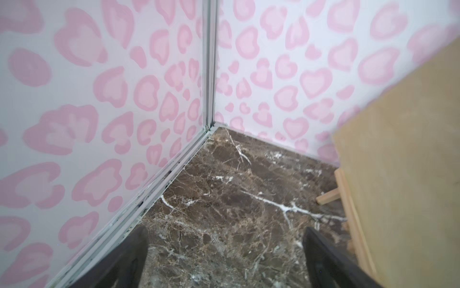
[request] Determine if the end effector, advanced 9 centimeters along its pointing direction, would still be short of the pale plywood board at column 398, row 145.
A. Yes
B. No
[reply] A
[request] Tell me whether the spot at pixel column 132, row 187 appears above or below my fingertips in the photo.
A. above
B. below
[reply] A
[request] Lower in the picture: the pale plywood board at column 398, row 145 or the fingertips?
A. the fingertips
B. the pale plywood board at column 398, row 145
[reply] A
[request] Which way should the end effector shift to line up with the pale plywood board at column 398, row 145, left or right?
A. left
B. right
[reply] B
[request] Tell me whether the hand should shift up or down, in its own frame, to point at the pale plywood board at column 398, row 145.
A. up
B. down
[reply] B
